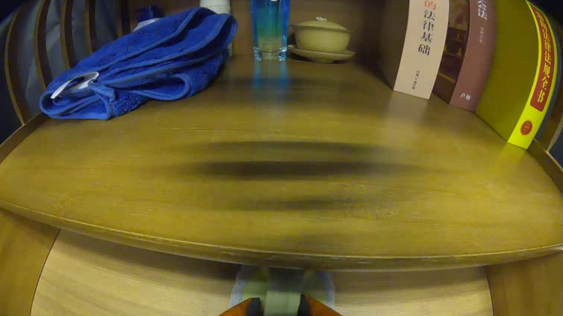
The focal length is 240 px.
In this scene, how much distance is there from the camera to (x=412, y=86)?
0.717 ft

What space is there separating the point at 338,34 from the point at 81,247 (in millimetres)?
421

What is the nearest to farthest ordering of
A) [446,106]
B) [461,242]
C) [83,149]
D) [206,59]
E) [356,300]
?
[461,242] < [83,149] < [356,300] < [206,59] < [446,106]

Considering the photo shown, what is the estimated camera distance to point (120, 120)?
6.43 inches

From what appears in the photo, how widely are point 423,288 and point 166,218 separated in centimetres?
21.9

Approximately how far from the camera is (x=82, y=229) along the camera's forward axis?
0.268 ft

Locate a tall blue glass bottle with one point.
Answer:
(269, 13)

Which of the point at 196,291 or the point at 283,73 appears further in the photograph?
the point at 283,73

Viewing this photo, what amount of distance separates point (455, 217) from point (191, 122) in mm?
161

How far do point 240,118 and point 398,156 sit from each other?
3.86 inches

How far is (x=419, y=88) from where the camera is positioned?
21.7cm

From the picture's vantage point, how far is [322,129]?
0.145 metres

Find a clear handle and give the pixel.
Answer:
(280, 307)

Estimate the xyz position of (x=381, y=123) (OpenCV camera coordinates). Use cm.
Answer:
(6.8, -3.0, 15.9)

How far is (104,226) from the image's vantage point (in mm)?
81

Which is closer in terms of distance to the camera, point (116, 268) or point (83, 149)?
point (83, 149)

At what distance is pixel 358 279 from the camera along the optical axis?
0.175 metres

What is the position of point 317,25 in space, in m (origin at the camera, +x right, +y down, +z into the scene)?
(0.046, -0.199, 0.268)

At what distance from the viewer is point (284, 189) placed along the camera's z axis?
3.96 inches

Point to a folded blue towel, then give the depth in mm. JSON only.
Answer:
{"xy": [141, 65], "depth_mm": 155}

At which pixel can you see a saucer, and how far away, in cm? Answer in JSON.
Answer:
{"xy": [324, 57], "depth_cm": 30.0}
